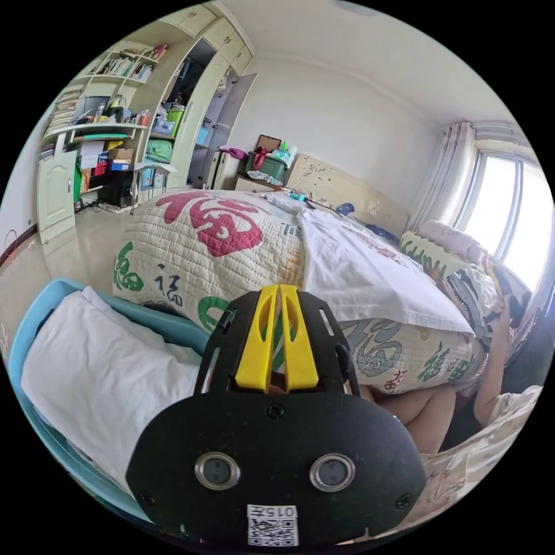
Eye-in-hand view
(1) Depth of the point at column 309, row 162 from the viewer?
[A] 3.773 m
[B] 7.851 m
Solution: A
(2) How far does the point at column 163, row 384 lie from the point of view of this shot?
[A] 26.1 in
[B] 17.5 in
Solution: B
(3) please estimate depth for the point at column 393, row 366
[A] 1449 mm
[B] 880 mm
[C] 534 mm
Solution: C
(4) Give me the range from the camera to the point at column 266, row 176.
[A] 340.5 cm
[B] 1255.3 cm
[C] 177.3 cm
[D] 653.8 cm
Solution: A
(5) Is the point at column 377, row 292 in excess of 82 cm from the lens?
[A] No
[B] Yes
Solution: A
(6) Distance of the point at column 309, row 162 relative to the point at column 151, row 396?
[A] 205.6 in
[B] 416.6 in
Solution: A
